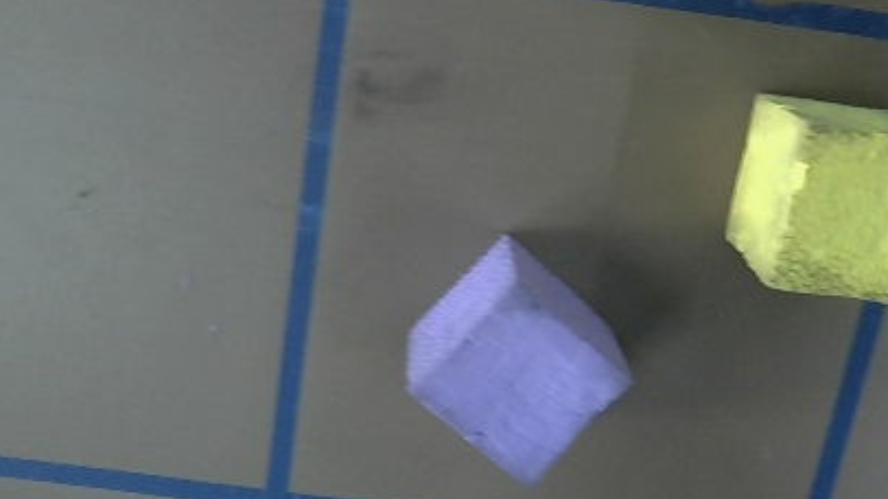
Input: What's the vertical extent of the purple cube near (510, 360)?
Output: 61 mm
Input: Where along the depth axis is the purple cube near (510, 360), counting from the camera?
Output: 370 mm
